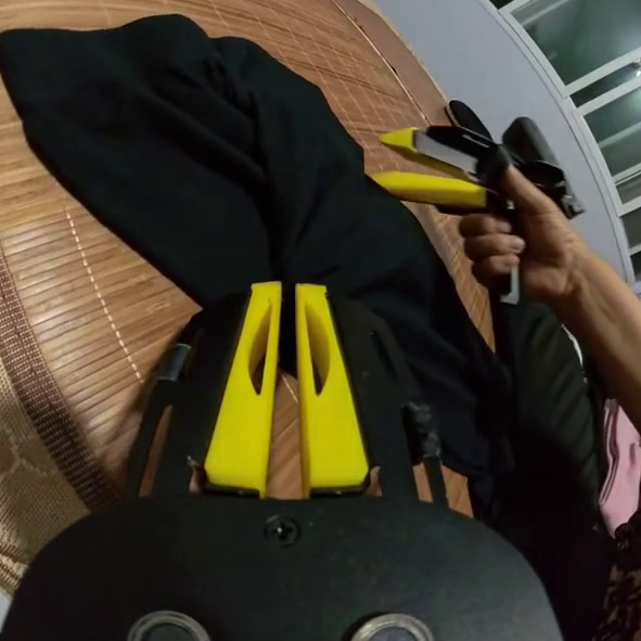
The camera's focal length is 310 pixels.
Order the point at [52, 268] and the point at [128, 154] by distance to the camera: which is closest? Closer: the point at [52, 268]
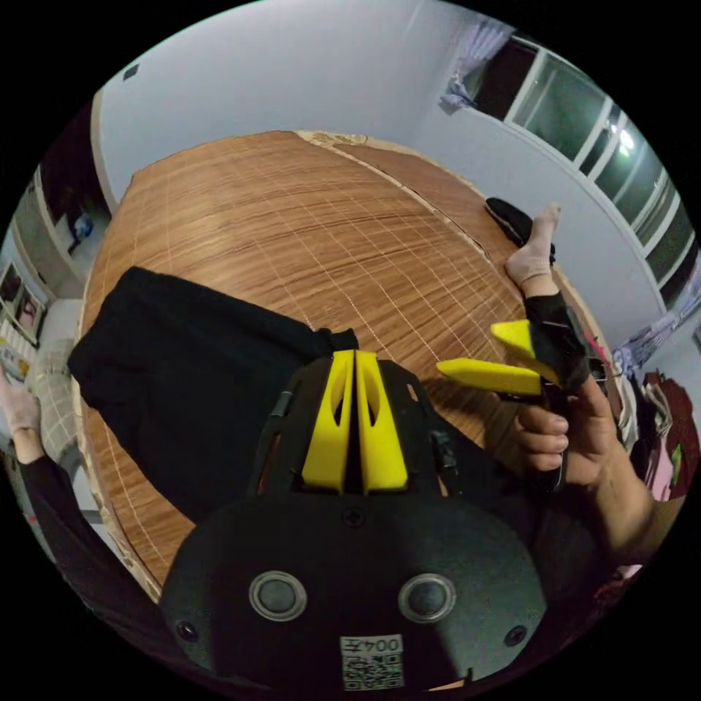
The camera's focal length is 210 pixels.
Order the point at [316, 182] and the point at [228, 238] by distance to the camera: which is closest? Closer: the point at [228, 238]
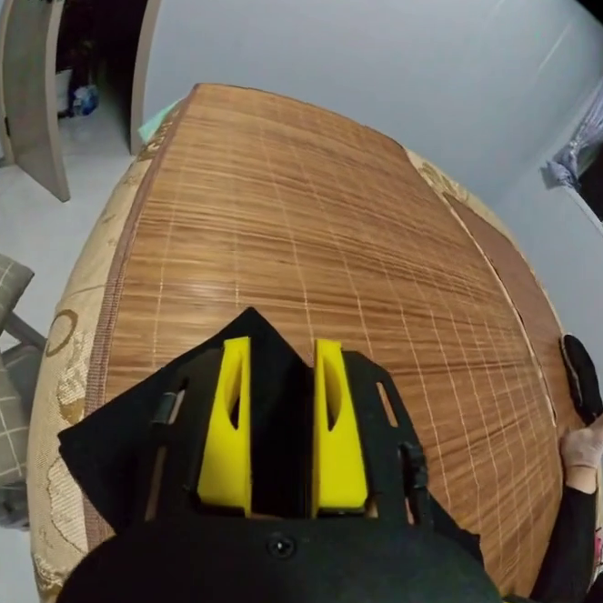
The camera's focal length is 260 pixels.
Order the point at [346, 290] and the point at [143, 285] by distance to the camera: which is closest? Closer: the point at [143, 285]
